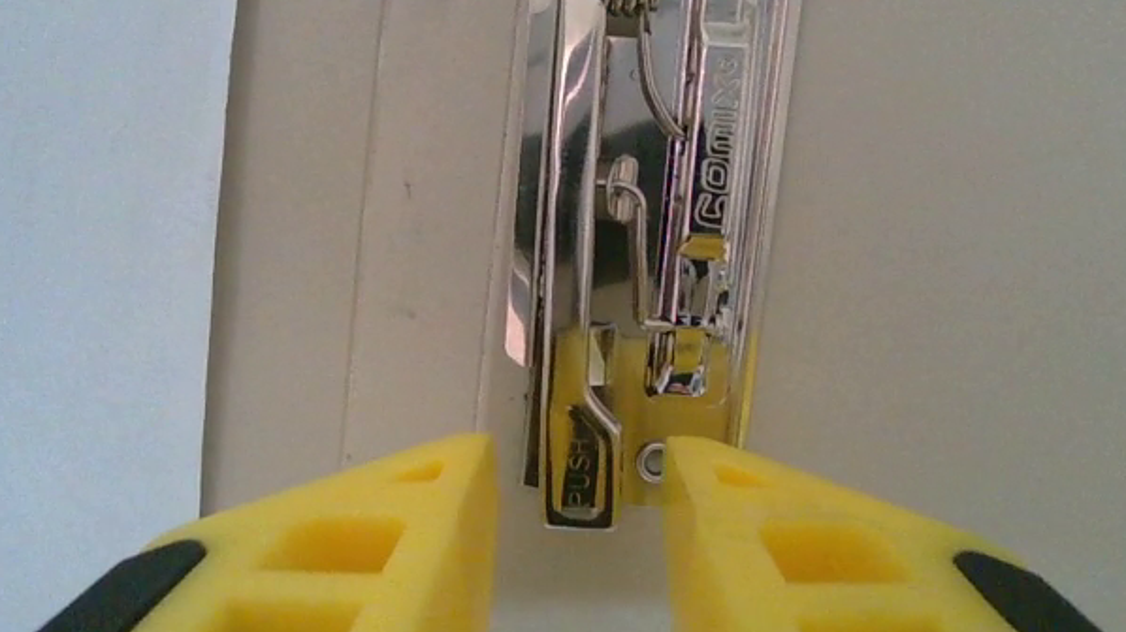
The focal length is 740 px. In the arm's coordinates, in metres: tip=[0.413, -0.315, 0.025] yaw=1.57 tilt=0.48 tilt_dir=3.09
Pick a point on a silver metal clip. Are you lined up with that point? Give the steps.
Silver metal clip: pixel (633, 172)
Where the gripper would land: (580, 466)
Error right in the image ≈ 0.006 m
Error up in the image ≈ 0.039 m
Image right, in the arm's axes = (cos(yaw), sin(yaw)) = (cos(1.57), sin(1.57)) = (0.001, 1.000)
Image up, in the arm's axes = (-sin(yaw), cos(yaw)) = (-1.000, 0.001)
Move = error right × image right + error up × image up = 0.006 × (0.001, 1.000) + 0.039 × (-1.000, 0.001) = (-0.039, 0.006) m
New position = tip + move = (0.413, -0.315) + (-0.039, 0.006) = (0.374, -0.309) m
Distance to move = √((-0.039)² + 0.006²) = 0.039 m
Lined up (within 0.02 m)? 0.039 ≥ 0.02, so no
